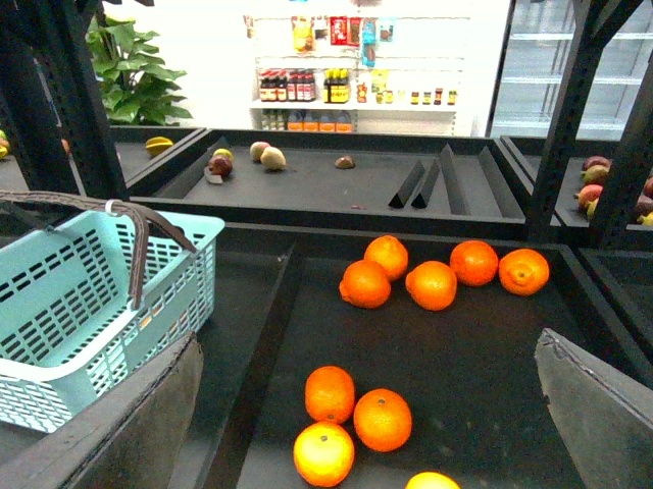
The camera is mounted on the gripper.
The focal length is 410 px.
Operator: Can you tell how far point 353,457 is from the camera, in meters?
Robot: roughly 0.512 m
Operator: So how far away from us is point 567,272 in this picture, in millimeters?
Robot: roughly 797 mm
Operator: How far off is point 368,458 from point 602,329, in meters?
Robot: roughly 0.446 m
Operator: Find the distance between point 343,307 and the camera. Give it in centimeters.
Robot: roughly 80.5 cm
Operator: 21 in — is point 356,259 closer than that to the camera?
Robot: no
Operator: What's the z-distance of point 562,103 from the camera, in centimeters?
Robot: roughly 76.4 cm
